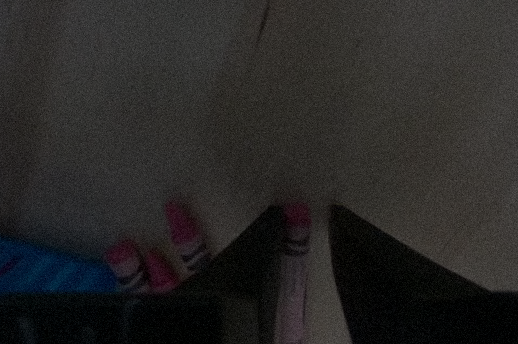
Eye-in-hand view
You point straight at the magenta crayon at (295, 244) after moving 0.4 centimetres left and 0.8 centimetres down.
